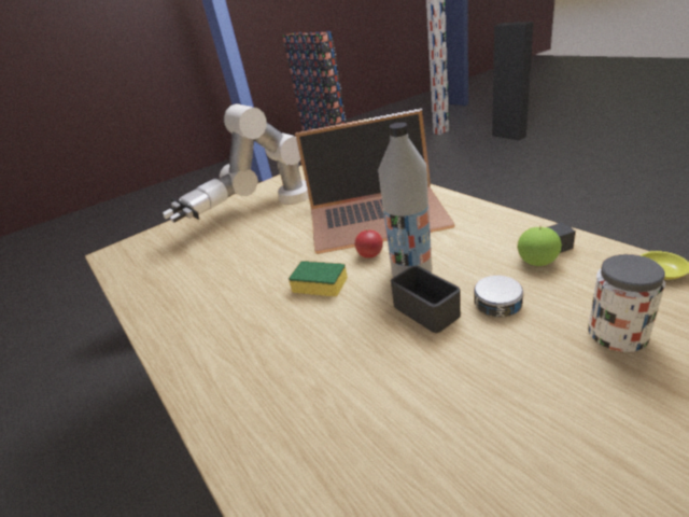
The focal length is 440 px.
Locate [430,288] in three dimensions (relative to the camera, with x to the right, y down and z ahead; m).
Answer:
(0.162, 0.056, 0.841)

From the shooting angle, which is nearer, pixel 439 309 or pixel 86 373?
pixel 439 309

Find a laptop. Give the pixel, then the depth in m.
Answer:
(354, 179), 1.221 m

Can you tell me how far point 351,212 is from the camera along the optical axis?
3.882 ft

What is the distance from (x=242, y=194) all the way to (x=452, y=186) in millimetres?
1688

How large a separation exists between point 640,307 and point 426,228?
0.37m

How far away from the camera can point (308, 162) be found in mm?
1200

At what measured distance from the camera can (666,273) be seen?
2.633 feet

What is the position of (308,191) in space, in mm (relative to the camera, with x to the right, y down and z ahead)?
(-100, -186, 1224)

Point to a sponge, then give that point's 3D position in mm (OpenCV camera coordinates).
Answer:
[318,278], at (-54, 41, 904)

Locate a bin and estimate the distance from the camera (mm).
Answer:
(430, 292), 847 mm

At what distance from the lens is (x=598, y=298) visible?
0.66m

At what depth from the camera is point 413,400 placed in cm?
66.4

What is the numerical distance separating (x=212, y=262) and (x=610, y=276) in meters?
0.85

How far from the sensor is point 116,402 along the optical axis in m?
1.61

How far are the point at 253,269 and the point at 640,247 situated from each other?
168.5cm

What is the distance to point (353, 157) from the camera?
120.3cm

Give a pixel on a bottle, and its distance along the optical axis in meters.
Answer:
[405, 204], 0.812 meters

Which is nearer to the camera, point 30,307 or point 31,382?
point 31,382

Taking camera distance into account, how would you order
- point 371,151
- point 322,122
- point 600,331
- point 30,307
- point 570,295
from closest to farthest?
point 600,331
point 570,295
point 371,151
point 30,307
point 322,122

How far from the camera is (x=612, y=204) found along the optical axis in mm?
2195
